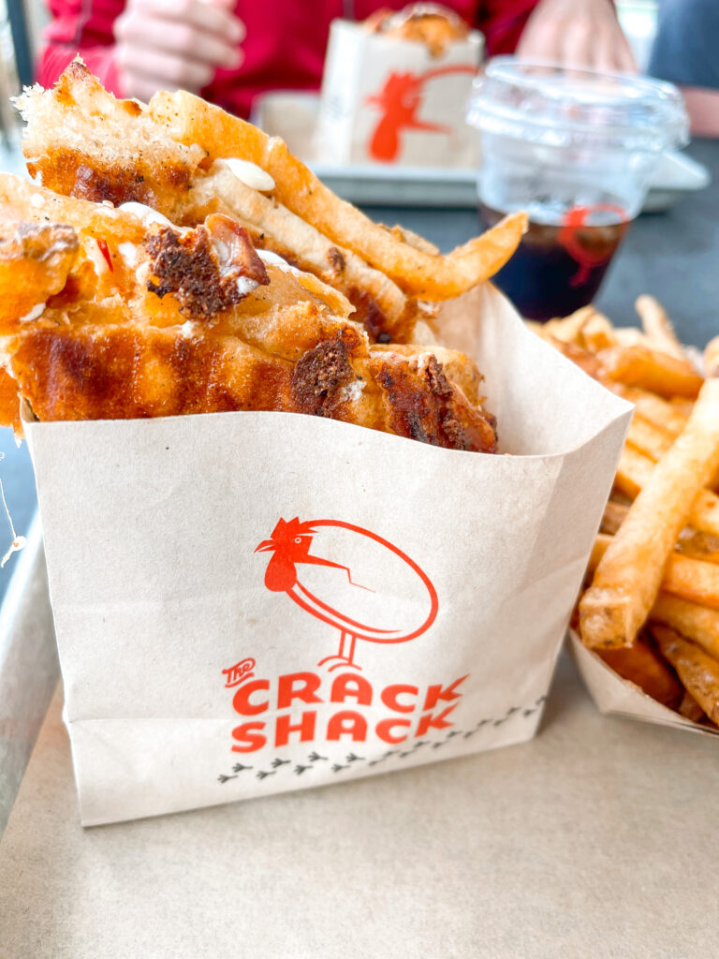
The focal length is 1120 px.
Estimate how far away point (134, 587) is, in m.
0.283
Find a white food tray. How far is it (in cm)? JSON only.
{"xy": [429, 180], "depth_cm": 63.4}
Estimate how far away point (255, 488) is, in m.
0.277
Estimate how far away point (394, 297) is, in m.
0.312
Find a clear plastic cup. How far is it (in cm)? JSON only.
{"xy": [566, 169], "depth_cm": 50.7}
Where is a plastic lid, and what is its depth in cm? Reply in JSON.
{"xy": [576, 107], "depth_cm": 48.8}
